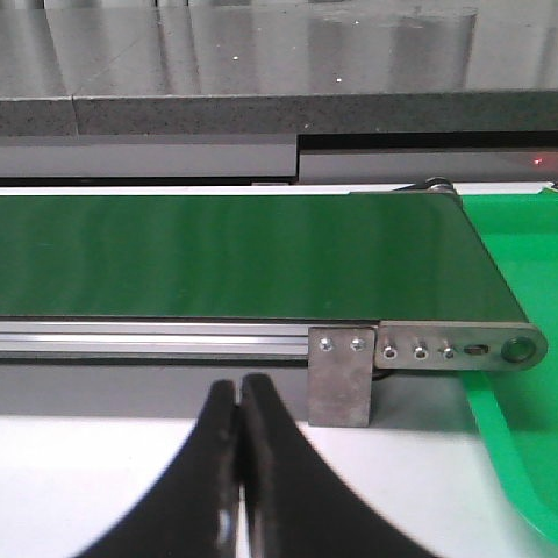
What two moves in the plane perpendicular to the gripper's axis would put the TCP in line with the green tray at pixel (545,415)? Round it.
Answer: 7 in right; 5 in down
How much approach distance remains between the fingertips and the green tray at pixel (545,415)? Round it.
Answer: 7 in
